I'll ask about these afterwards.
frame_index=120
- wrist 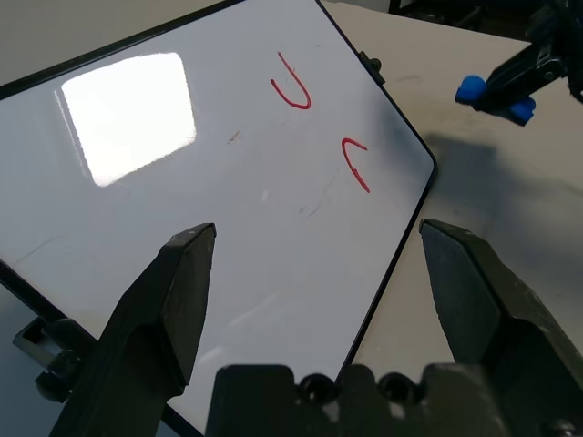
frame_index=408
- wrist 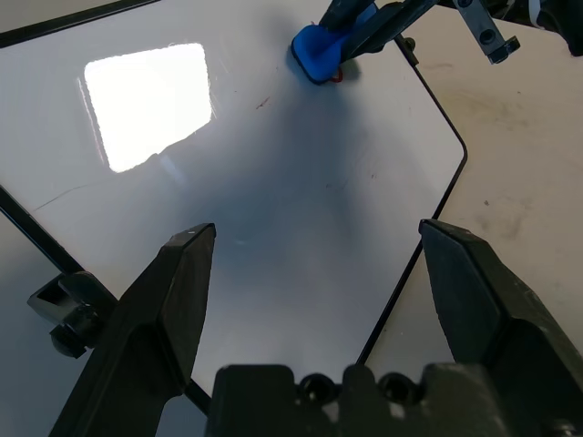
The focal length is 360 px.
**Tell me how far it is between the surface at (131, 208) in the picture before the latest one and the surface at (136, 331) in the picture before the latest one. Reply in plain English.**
The Euclidean distance from the surface at (131, 208) in the picture before the latest one to the surface at (136, 331) in the picture before the latest one measures 9.9 centimeters.

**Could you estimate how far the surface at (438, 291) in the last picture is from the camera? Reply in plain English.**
The surface at (438, 291) in the last picture appears at a camera distance of 10.6 centimeters.

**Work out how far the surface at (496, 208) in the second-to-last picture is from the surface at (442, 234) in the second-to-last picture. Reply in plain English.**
The actual distance between the surface at (496, 208) in the second-to-last picture and the surface at (442, 234) in the second-to-last picture is close to 23.9 centimeters.

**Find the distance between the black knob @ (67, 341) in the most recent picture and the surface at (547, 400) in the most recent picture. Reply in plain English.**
Straight-line distance, the black knob @ (67, 341) in the most recent picture to the surface at (547, 400) in the most recent picture: 9.6 centimeters.

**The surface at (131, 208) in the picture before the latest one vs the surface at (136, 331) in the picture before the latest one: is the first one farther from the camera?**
yes

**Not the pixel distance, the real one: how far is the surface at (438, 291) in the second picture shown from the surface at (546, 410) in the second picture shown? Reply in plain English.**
The Euclidean distance from the surface at (438, 291) in the second picture shown to the surface at (546, 410) in the second picture shown measures 4.2 centimeters.

